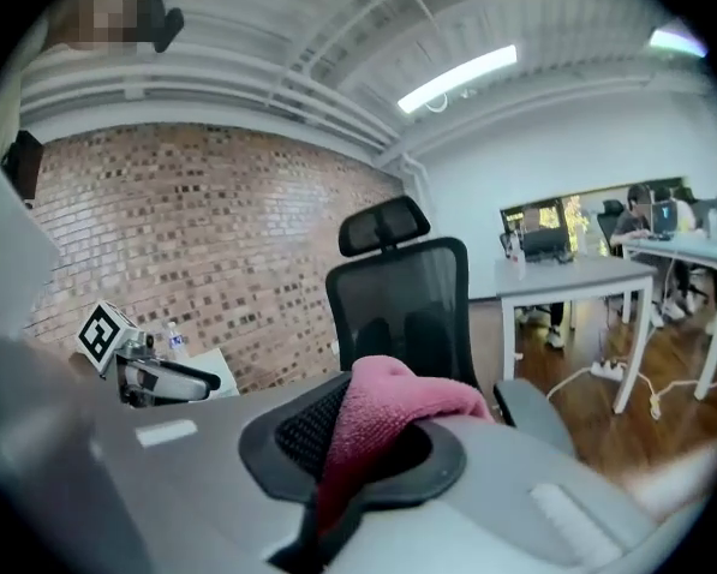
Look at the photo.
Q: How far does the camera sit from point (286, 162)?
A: 130.7 cm
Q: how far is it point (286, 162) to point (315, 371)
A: 175.1 cm
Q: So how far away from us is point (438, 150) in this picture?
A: 215.8 cm
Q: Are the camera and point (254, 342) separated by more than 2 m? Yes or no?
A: No
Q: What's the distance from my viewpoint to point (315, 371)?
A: 133.4 cm
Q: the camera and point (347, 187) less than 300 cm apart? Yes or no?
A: Yes
